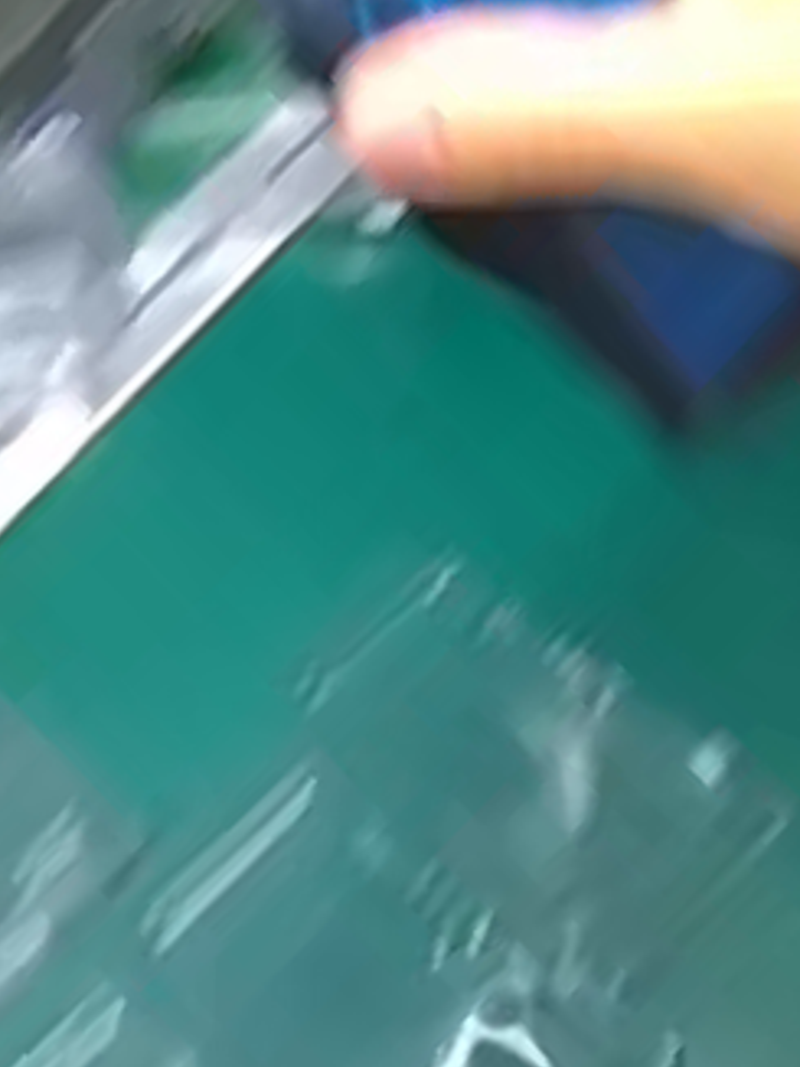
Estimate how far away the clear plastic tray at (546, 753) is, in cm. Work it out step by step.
Edge pixels: (318, 661), (710, 920)
Real size ≈ 12.3 cm
Apparent size = sqrt((710 - 318)^2 + (920 - 661)^2) = 470 px
Focal length ≈ 2010 px
Distance = focal length * real size / apparent size = 2010 * 12.3 / 470 = 52.6 cm
